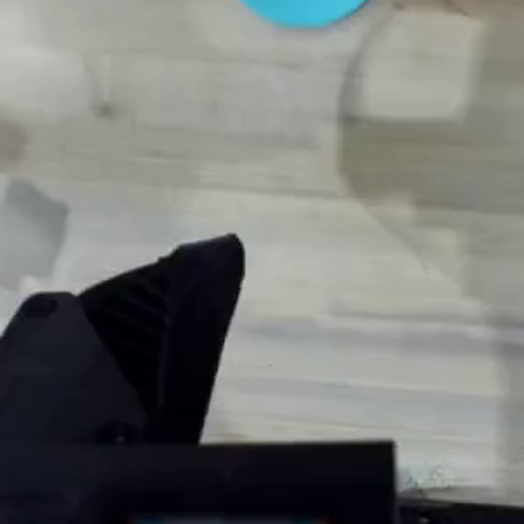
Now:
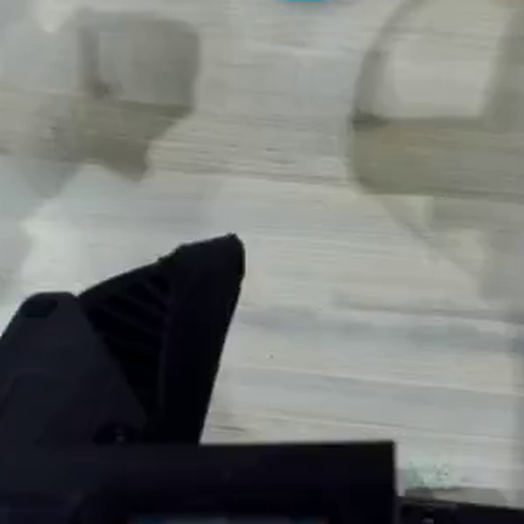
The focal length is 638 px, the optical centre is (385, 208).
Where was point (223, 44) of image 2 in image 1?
[222, 66]
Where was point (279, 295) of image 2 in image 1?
[275, 303]
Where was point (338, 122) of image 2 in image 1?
[331, 141]
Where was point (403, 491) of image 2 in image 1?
[401, 491]
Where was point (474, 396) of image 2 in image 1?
[463, 399]
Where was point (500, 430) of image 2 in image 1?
[489, 432]
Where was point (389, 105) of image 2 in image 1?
[375, 119]
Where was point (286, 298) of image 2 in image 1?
[282, 309]
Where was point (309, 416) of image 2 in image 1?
[305, 423]
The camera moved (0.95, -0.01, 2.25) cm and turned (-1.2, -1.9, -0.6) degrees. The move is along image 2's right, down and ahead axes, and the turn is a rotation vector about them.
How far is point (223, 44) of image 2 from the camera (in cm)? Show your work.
Same point in image 1: (222, 66)
Lens distortion: small
With the camera's turn undone = (222, 66) rotated by (1.2, 1.9, 0.6) degrees = (245, 51)
Parallax in x = 245 - 223 = 22 px
Pixels from centre = 245 - 385 = -140 px
Depth = (focal length × move right - pixels from centre × move ahead) / parallax = (638 × 0.95 - (-140) × 2.25) / 22 = (606.1 - (-315)) / 22 = 921.1 / 22 = 41.9 cm
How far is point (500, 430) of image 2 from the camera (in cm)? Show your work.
Same point in image 1: (489, 432)
Lens distortion: small
With the camera's turn undone = (489, 432) rotated by (1.2, 1.9, 0.6) degrees = (508, 420)
Parallax in y = 420 - 430 = -10 px
Pixels from centre = 420 - 208 = 212 px
Depth = (focal length × move down - pixels from centre × move ahead) / parallax = (638 × (-0.01) - 212 × 2.25) / (-10) = (-6.38 - 477) / (-10) = -483.38 / (-10) = 48.3 cm
